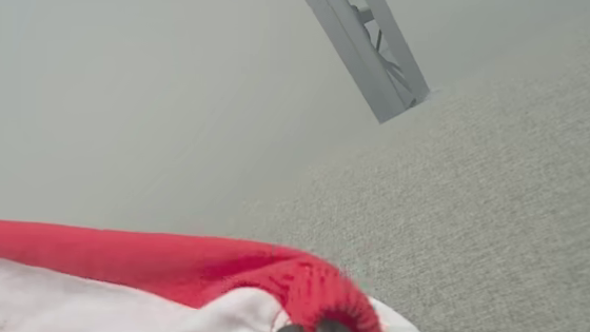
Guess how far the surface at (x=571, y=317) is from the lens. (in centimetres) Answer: That's 13.3 centimetres.
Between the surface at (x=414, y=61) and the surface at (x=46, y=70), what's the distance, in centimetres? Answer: Estimated: 42.8 centimetres.
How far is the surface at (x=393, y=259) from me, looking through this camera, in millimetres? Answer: 202 millimetres, roughly.
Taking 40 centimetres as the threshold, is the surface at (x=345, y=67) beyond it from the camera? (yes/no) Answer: yes
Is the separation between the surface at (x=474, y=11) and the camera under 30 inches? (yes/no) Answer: yes
